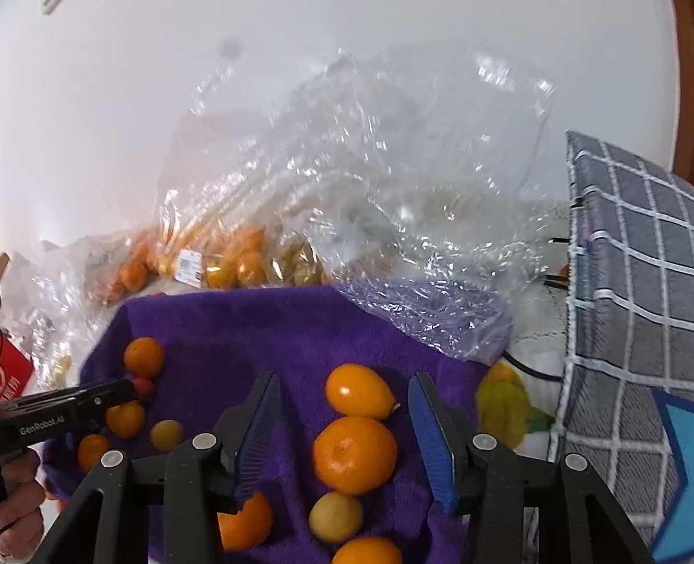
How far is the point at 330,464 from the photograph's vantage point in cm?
14.0

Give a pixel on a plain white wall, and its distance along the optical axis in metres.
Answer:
(285, 72), 0.291 metres

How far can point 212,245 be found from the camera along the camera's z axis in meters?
0.325

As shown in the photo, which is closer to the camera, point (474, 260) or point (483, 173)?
point (483, 173)

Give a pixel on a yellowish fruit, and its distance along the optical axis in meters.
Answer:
(334, 517), 0.126 meters

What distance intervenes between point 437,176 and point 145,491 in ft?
0.706

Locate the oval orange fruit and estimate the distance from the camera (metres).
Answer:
[359, 391], 0.174 metres

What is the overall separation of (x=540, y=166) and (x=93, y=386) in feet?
1.612

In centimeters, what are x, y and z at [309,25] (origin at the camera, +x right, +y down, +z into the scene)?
(-3.8, -26.6, 25.4)

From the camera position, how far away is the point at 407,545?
0.385 feet

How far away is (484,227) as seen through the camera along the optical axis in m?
0.189

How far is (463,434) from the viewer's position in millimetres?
76

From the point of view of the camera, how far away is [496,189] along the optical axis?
0.545ft

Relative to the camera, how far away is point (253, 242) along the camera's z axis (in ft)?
1.051

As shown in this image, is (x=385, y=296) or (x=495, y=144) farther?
(x=385, y=296)

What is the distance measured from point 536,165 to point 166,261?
0.465 meters

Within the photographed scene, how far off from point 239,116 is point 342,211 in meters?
0.162

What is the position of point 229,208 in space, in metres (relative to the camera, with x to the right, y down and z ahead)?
(-0.129, -0.082, 0.333)

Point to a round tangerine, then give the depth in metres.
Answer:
(353, 455), 0.138 metres

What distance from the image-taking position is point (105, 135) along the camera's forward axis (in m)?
0.343

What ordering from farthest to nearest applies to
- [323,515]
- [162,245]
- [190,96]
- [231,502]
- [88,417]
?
[162,245] → [190,96] → [88,417] → [323,515] → [231,502]
